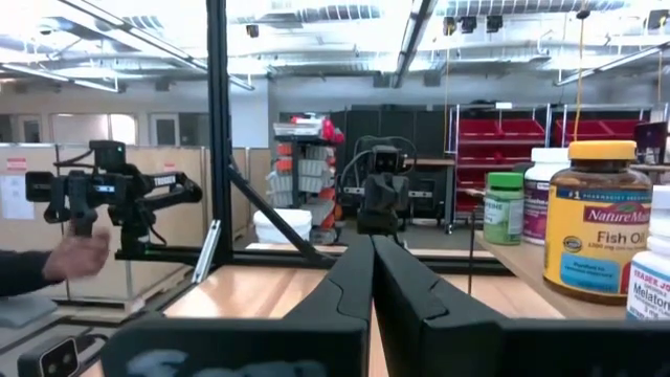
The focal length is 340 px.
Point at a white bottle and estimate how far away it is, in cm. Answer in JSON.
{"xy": [647, 307], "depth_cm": 20.3}
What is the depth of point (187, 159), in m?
2.781
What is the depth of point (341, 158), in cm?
444.5
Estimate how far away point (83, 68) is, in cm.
492.5
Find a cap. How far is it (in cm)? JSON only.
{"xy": [618, 150], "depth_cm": 27.4}
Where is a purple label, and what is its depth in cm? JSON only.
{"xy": [536, 193], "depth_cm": 44.3}
